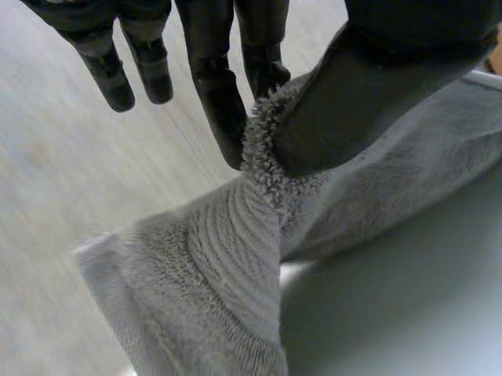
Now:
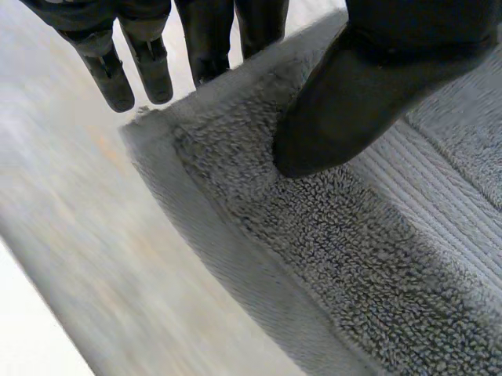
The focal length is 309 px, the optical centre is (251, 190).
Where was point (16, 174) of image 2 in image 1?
out of view
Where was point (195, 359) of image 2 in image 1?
out of view
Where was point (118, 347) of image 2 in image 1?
out of view
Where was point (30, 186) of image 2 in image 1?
out of view
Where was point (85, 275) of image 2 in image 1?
out of view
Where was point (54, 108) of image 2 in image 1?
out of view
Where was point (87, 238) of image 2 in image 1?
out of view
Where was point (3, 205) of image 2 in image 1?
out of view
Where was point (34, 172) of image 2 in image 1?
out of view
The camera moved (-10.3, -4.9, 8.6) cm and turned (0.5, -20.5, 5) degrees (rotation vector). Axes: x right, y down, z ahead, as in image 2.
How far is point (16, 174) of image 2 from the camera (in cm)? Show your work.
Match in image 1: out of view, so can't triangulate
Depth by eye ~ 52.5 cm
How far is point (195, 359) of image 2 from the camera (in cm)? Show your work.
Match in image 1: out of view, so can't triangulate
Depth by eye ~ 49.6 cm
